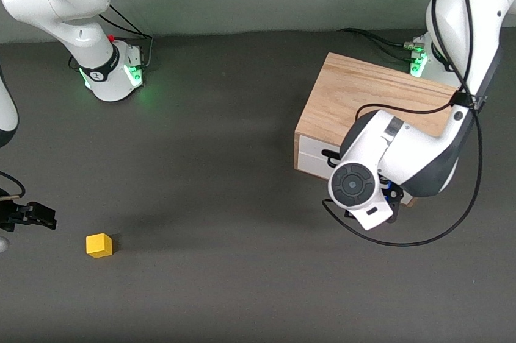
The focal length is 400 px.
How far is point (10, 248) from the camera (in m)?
1.110
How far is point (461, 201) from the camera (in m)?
1.096
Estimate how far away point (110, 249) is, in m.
1.083
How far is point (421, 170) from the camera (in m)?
0.619
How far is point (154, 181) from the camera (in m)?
1.164
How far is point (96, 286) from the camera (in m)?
1.055
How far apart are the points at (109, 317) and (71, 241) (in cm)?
24.8
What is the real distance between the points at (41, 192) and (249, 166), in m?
0.613
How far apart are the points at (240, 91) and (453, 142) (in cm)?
78.4
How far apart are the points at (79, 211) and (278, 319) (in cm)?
64.2
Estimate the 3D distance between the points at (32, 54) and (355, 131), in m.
1.240
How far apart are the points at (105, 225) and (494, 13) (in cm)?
100.7
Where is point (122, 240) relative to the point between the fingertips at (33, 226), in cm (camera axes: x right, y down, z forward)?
8.1, 4.9, 28.3
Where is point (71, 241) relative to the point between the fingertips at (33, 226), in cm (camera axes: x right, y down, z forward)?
-6.3, 5.1, 28.7
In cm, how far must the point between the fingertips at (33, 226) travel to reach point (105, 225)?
30.2
